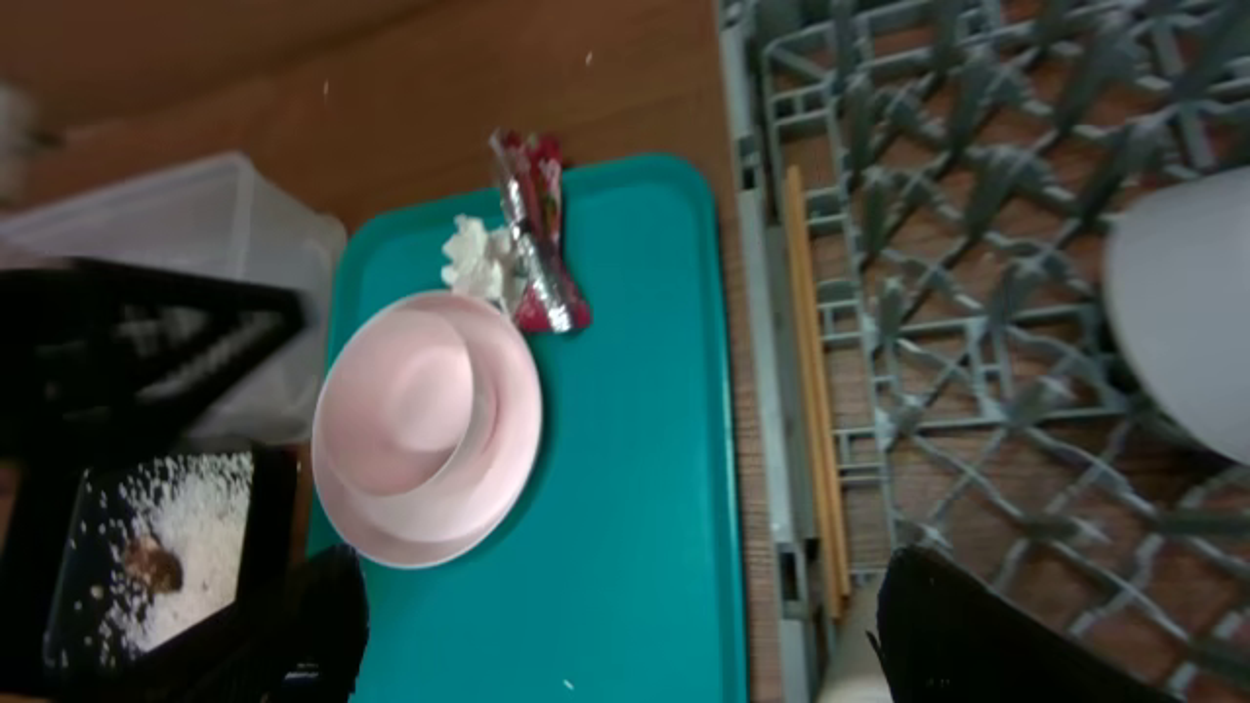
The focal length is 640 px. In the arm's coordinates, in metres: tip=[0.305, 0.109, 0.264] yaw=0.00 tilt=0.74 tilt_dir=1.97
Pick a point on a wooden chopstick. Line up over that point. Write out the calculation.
Wooden chopstick: at (827, 485)
Going straight down, the gripper lands at: (763, 533)
Gap right in the picture ≈ 0.024 m
Gap up in the picture ≈ 0.022 m
Picture right, in the arm's axes = (cos(yaw), sin(yaw)) = (cos(0.00), sin(0.00)) = (1.000, 0.000)
Picture up, in the arm's axes = (-sin(yaw), cos(yaw)) = (0.000, 1.000)
Move = gap right × picture right + gap up × picture up = 0.024 × (1.000, 0.000) + 0.022 × (0.000, 1.000) = (0.024, 0.022) m
Target = tip + move = (0.305, 0.109) + (0.024, 0.022) = (0.329, 0.131) m
Distance to move = √(0.024² + 0.022²) = 0.033 m
Lined up already (within 0.02 m)? 0.033 ≥ 0.02, so no
